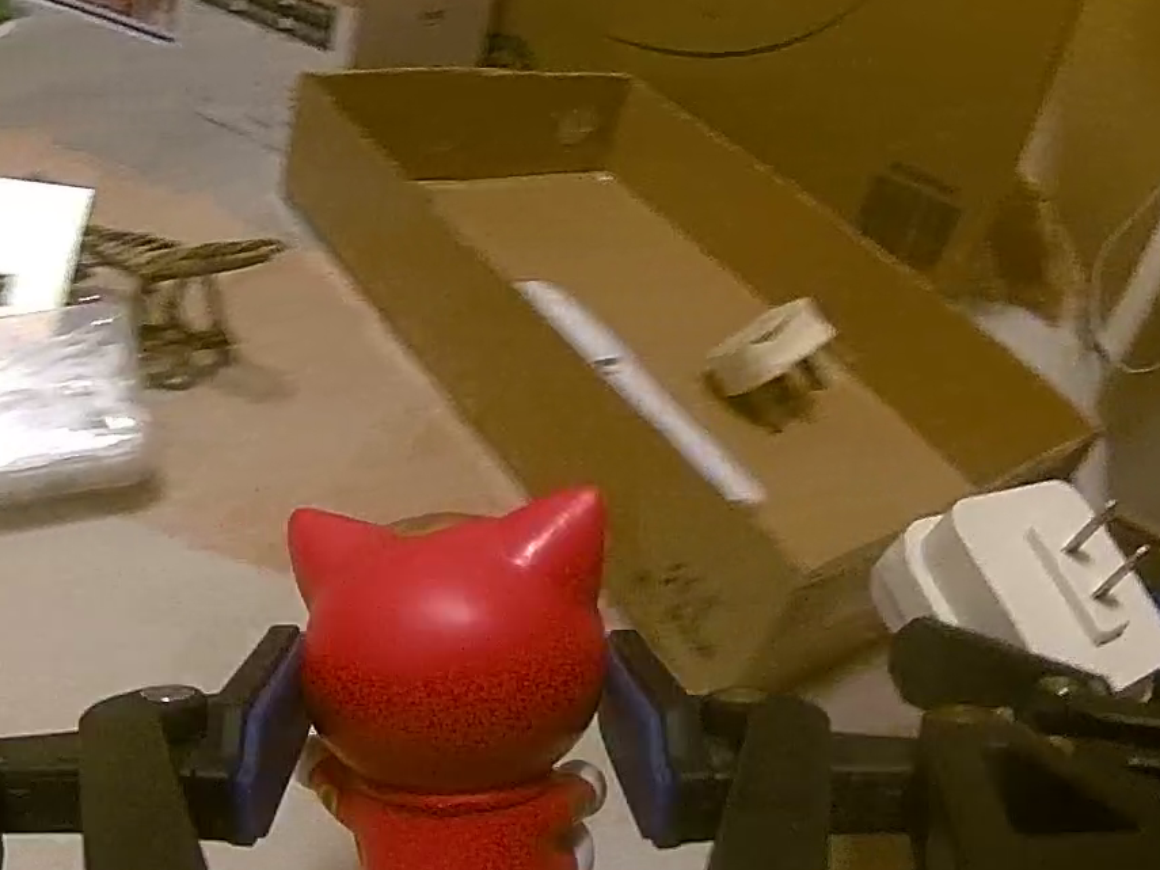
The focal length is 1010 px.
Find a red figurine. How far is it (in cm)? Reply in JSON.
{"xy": [459, 644], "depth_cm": 12.8}
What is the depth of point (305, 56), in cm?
49.9
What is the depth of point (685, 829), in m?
0.102
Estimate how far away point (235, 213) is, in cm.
47.2
